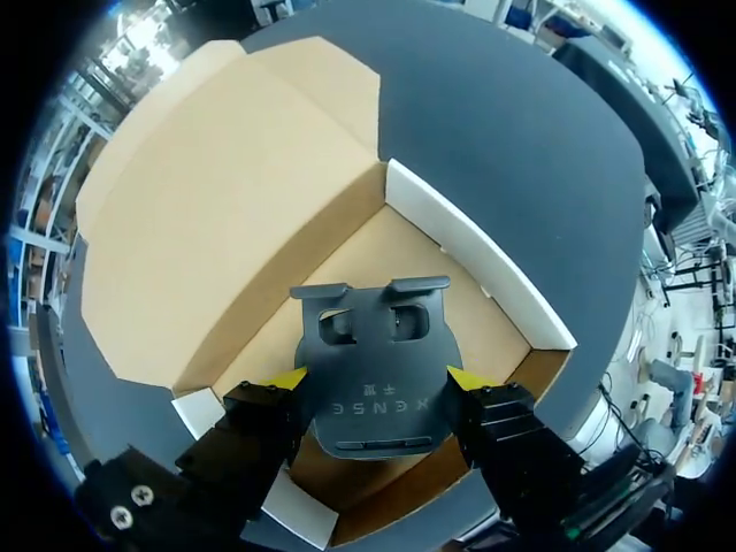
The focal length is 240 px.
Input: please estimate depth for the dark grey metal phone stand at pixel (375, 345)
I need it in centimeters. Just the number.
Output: 10.2
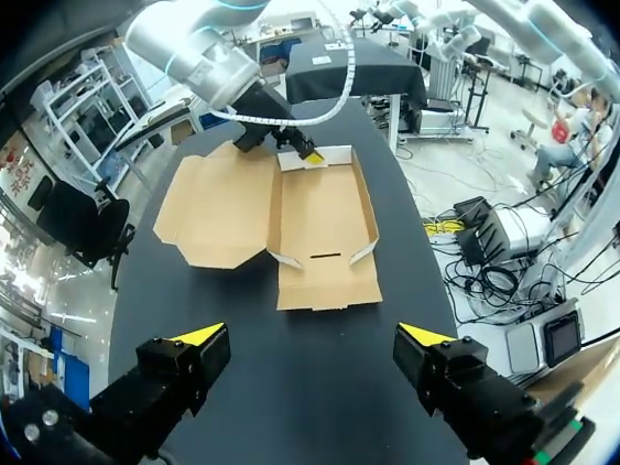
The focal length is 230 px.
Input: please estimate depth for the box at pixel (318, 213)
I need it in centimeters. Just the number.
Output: 37.9
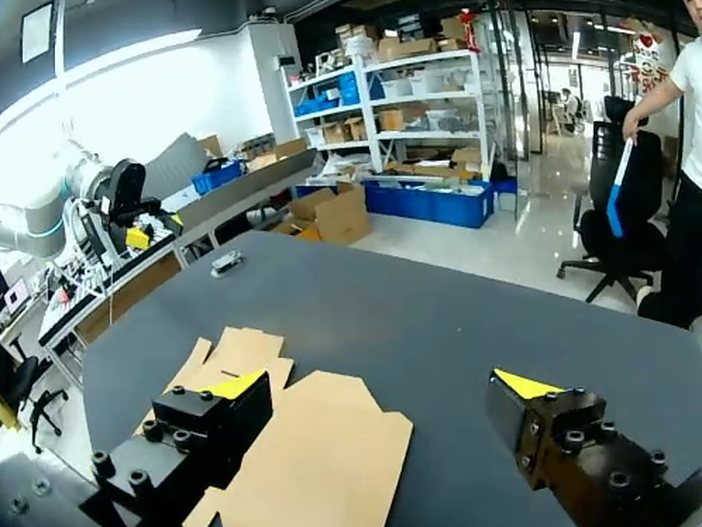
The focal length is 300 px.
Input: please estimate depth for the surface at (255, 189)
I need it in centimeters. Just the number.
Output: 213.6
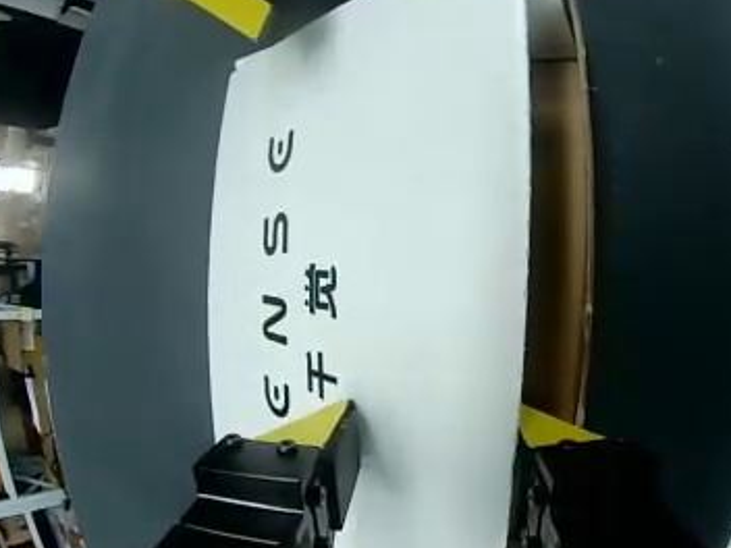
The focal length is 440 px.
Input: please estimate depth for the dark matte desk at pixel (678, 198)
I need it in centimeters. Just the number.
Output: 11.7
